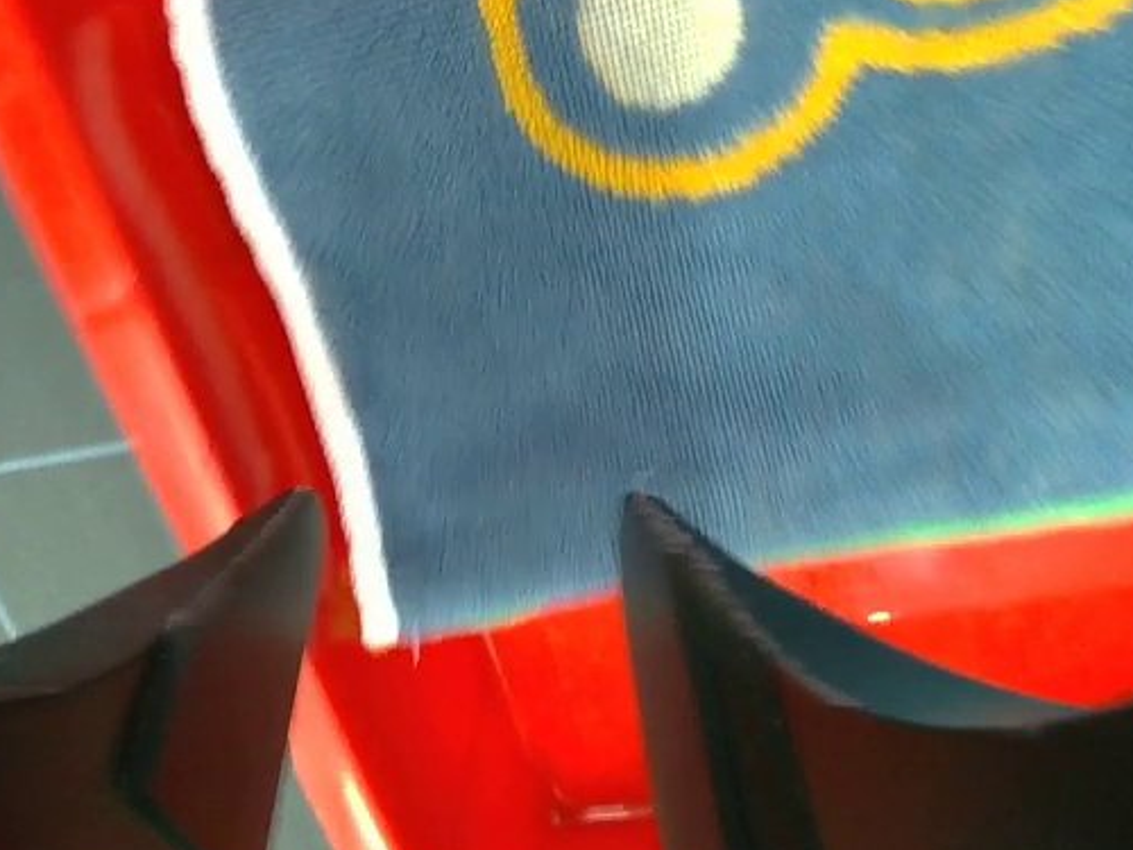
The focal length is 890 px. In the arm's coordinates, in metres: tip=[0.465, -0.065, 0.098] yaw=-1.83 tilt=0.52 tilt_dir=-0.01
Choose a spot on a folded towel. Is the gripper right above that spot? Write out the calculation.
Folded towel: pixel (773, 318)
Where the gripper would land: (481, 464)
Error right in the image ~ 0.051 m
Error up in the image ~ 0.029 m
Image right, in the arm's axes = (cos(yaw), sin(yaw)) = (cos(-1.83), sin(-1.83)) = (-0.256, -0.967)
Image up, in the arm's axes = (-sin(yaw), cos(yaw)) = (0.967, -0.256)
Move = error right * image right + error up * image up = 0.051 * (-0.256, -0.967) + 0.029 * (0.967, -0.256) = (0.015, -0.057) m
New position = tip + move = (0.465, -0.065) + (0.015, -0.057) = (0.480, -0.122) m
Length of the move = sqrt(0.015**2 + (-0.057)**2) = 0.059 m
Lined up (within 0.02 m)? 0.059 >= 0.02, so no
